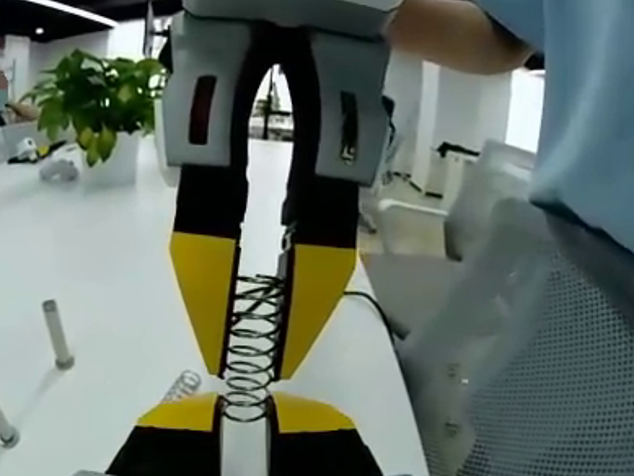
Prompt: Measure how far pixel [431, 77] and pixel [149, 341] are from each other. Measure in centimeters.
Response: 456.2 cm

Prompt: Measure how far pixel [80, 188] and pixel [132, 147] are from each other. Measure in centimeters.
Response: 15.7 cm

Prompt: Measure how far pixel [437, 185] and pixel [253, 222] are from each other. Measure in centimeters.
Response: 411.9 cm

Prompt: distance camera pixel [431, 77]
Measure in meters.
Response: 3.930 m

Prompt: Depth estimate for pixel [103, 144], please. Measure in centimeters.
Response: 59.5 cm

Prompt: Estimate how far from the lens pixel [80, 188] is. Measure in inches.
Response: 25.3 in

